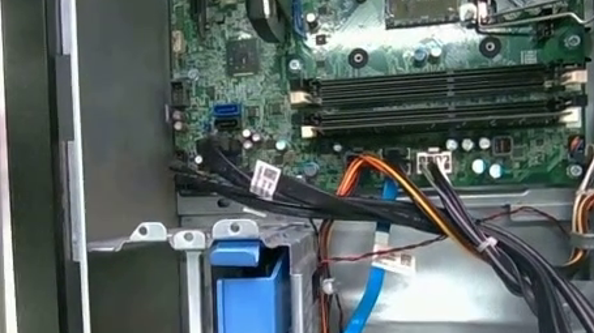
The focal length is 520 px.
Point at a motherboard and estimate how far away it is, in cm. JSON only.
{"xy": [343, 28], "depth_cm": 31.6}
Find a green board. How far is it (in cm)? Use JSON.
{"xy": [225, 67], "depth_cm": 33.3}
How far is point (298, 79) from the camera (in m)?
0.313
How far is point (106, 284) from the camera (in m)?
0.249
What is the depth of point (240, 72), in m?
0.330
